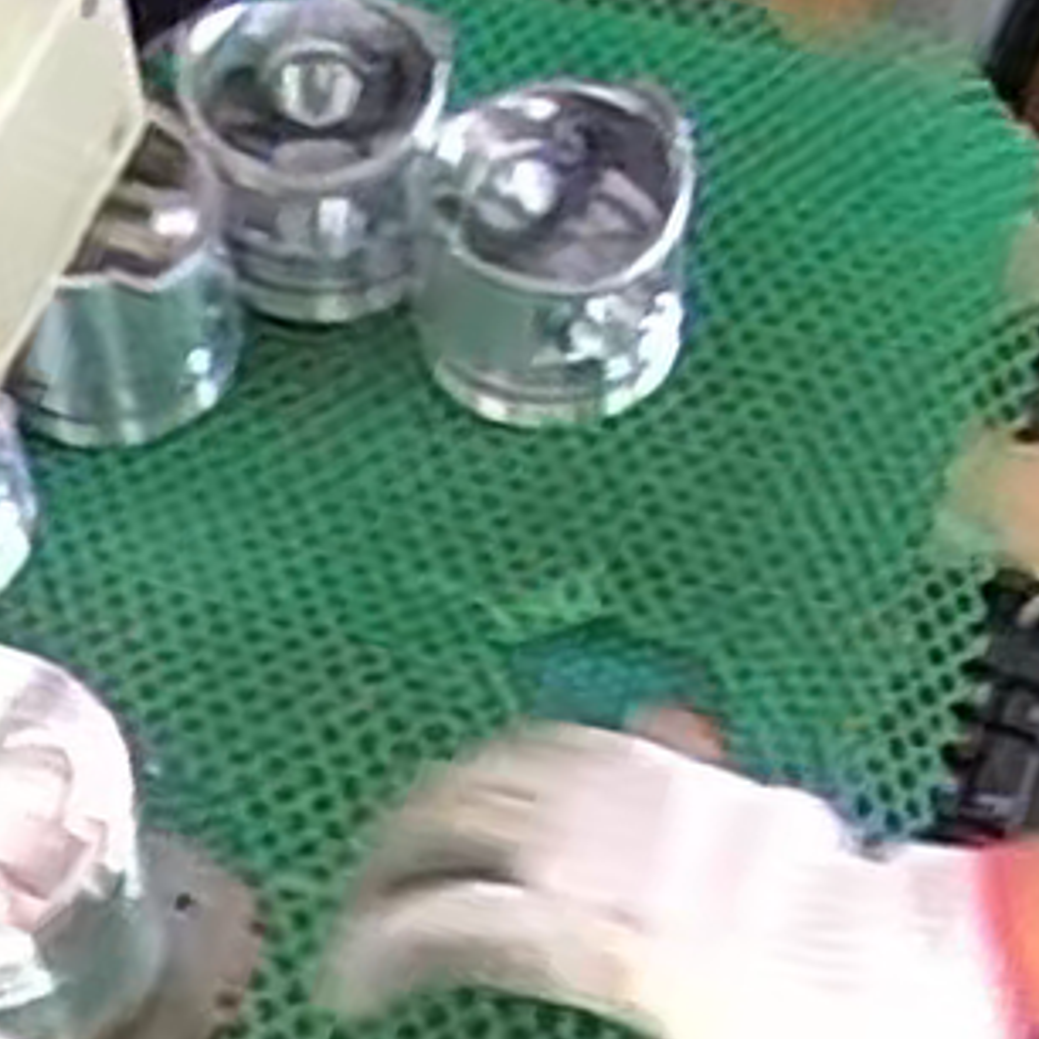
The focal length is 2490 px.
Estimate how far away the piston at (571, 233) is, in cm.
83.2
